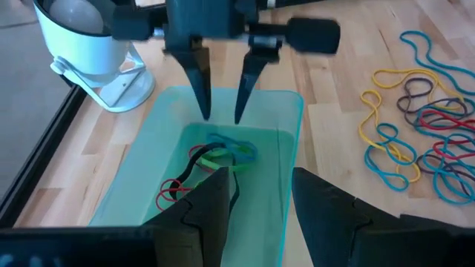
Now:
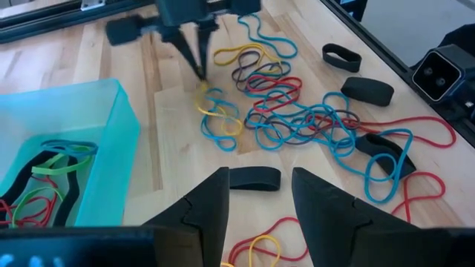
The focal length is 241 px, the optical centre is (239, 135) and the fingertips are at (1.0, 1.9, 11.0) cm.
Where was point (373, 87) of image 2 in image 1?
out of view
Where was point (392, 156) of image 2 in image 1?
out of view
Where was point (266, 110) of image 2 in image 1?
[450, 157]
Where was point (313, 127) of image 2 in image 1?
out of view
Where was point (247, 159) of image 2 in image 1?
[421, 205]
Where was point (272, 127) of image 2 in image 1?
[455, 176]
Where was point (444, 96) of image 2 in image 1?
out of view
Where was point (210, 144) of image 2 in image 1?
[374, 177]
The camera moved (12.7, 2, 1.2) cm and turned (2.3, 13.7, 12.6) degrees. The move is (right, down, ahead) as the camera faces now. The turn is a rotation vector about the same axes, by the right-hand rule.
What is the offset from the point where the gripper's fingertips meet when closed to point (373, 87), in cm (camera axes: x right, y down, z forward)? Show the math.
Match in image 1: out of view, so can't triangulate
Depth: about 27.6 cm
Right of the camera: about 15.5 cm
Down from the camera: about -5.5 cm
Offset = (right, down, depth) - fingertips = (15.5, -5.5, 27.6) - (1.0, 1.9, 11.0) = (14.5, -7.4, 16.6) cm
Between the fingers? no
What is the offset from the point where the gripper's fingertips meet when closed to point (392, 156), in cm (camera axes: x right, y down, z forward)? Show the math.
Match in image 1: out of view, so can't triangulate
Depth: about 23.0 cm
Right of the camera: about 14.8 cm
Down from the camera: about 2.0 cm
Offset = (right, down, depth) - fingertips = (14.8, 2.0, 23.0) - (1.0, 1.9, 11.0) = (13.8, 0.1, 12.0) cm
Between the fingers? no
